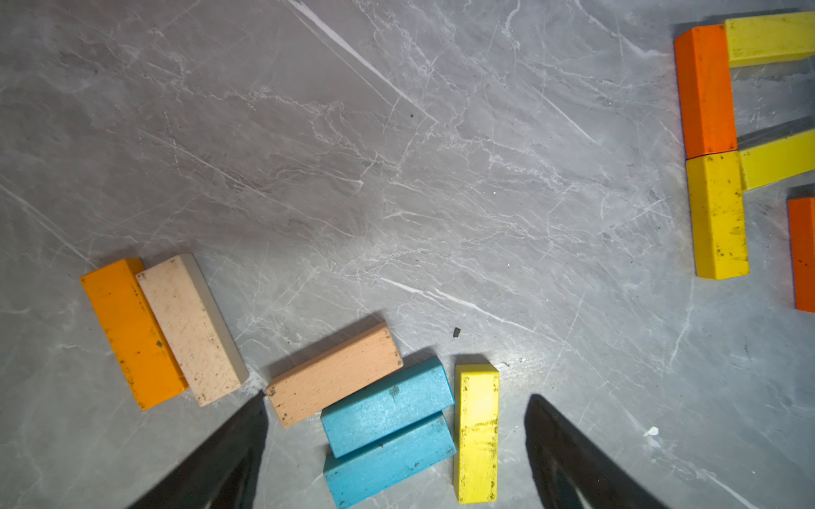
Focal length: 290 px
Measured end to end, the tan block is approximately 8.8 cm.
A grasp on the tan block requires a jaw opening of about 3.2 cm.
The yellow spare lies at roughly 20.4 cm from the camera.
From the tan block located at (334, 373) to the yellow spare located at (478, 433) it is 11.1 cm.
